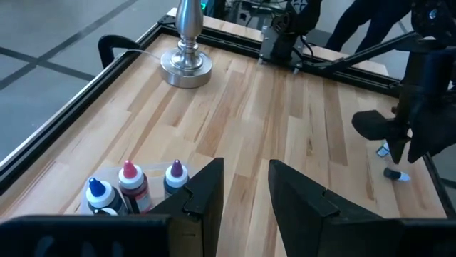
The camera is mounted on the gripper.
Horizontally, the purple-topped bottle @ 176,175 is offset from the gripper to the left.
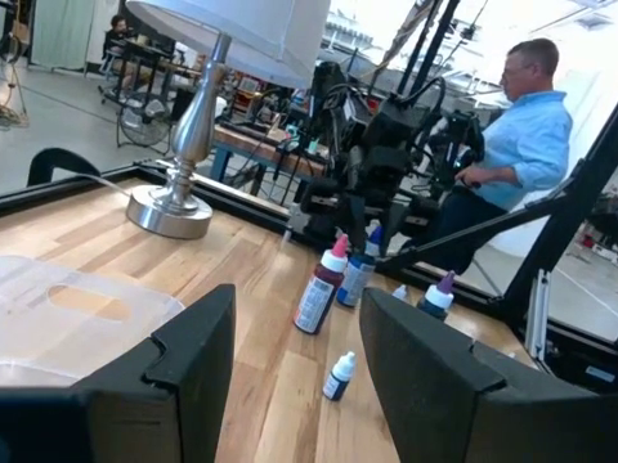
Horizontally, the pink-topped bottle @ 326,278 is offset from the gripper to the right.
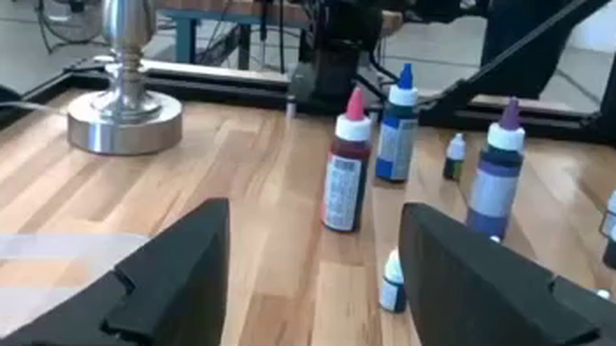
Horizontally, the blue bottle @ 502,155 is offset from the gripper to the right.
